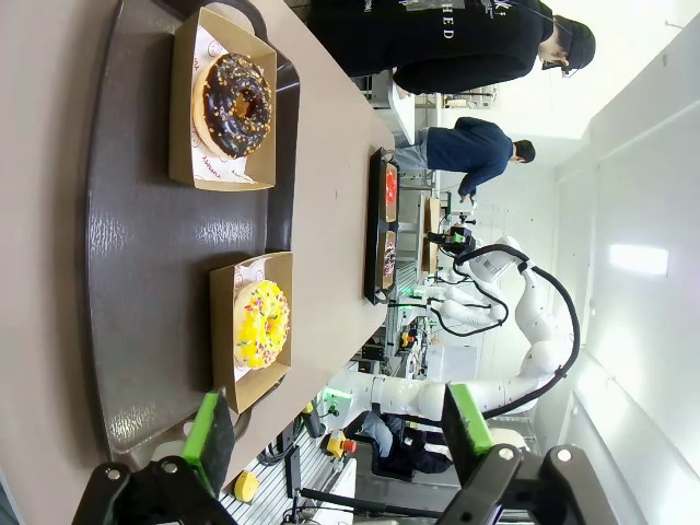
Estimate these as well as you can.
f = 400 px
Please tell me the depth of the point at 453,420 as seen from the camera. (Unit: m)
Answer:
About 0.121 meters.
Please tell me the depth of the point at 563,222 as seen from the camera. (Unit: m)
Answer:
About 3.980 meters.
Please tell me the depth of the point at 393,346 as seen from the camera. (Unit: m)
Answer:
About 2.667 meters.
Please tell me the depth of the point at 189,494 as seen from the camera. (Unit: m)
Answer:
About 0.079 meters.
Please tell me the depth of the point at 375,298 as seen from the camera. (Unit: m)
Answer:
About 0.969 meters.
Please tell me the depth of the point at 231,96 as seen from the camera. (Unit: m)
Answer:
About 0.296 meters.
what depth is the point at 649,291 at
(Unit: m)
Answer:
About 2.241 meters.
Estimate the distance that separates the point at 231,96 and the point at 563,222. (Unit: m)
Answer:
About 4.465 meters.
